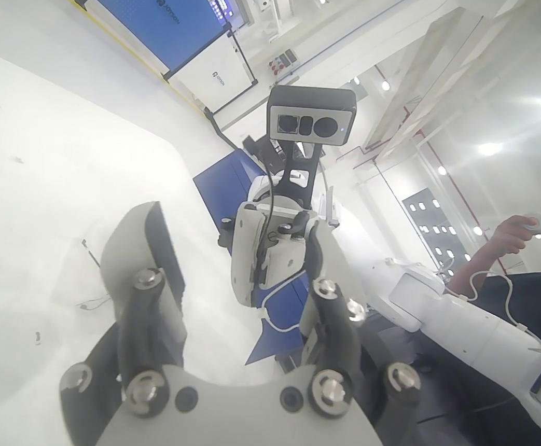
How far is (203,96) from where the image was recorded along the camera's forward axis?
163.25 inches

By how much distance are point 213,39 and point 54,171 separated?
3841mm

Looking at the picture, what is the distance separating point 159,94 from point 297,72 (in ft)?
8.354

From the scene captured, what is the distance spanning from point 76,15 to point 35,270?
9.557 feet

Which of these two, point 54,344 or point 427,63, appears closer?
point 54,344

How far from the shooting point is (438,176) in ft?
23.538

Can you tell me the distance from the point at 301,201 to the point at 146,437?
243 mm

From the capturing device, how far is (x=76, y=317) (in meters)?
0.236

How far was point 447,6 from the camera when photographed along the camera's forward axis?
4072 mm

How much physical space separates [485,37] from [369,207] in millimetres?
4449

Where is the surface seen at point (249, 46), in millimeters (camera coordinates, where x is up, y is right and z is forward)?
(3130, -362, 4359)

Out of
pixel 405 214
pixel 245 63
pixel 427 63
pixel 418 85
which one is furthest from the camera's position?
pixel 405 214

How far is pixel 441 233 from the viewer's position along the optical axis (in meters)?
6.960

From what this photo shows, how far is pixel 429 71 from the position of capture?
19.214 feet

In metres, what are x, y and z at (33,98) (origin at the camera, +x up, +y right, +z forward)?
(0.182, -0.344, 0.312)

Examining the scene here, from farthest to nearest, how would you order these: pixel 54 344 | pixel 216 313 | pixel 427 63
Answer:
pixel 427 63 → pixel 216 313 → pixel 54 344

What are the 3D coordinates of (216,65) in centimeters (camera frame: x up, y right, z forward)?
(239.3, -81.3, 368.8)

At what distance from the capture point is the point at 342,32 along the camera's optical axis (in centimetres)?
414.6

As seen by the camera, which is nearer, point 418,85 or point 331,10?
point 331,10

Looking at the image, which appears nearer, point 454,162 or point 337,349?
point 337,349

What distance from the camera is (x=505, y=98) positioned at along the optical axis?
4.818 meters

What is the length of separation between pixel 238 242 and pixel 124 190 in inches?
12.82

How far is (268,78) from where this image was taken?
4.412 meters
